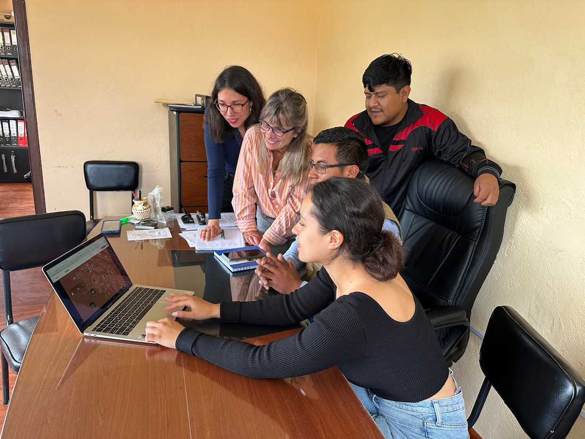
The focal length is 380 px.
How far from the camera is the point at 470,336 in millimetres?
1747

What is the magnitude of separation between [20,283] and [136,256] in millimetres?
1779

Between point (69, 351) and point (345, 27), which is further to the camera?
point (345, 27)

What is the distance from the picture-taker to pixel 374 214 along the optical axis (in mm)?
974

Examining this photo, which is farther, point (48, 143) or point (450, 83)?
point (48, 143)

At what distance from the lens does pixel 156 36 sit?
2982 millimetres

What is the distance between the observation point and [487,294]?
1661 millimetres

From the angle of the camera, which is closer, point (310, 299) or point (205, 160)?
point (310, 299)

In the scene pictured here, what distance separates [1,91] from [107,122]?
11.9ft

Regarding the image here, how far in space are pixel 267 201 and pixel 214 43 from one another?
76.5 inches

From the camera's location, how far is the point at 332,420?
80cm

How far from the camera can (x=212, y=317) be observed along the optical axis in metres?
1.12

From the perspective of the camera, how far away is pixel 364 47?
102 inches

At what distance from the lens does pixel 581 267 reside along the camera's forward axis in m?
1.28

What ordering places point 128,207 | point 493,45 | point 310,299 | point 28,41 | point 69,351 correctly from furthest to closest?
1. point 128,207
2. point 28,41
3. point 493,45
4. point 310,299
5. point 69,351

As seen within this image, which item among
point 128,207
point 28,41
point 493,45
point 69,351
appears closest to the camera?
point 69,351

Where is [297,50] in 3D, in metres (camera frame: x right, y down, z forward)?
(0.04, -1.47, 3.33)

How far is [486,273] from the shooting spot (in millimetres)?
1356

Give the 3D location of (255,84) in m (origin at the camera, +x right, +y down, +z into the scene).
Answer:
(-0.18, -0.66, 1.88)

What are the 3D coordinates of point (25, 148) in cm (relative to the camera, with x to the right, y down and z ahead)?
(-381, -102, 548)

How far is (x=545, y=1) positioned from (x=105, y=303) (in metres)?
1.80

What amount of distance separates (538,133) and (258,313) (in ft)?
3.97

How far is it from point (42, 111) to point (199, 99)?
46.4 inches
